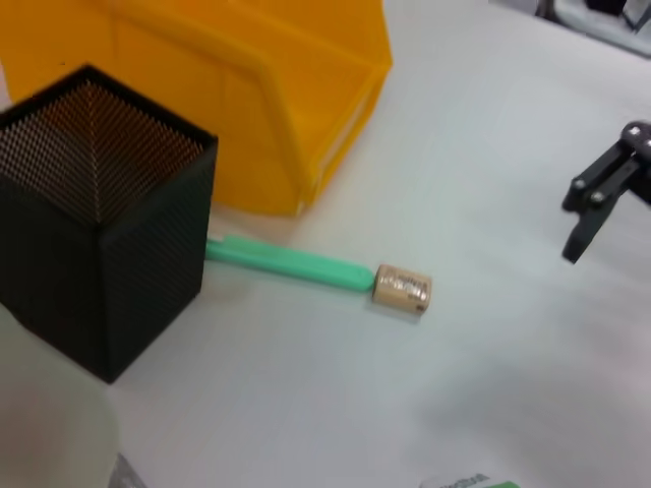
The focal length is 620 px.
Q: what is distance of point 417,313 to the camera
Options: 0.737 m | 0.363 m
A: 0.363 m
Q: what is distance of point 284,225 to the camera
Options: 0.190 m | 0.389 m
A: 0.389 m
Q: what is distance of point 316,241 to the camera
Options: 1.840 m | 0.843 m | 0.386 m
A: 0.386 m
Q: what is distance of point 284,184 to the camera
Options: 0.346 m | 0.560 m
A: 0.346 m
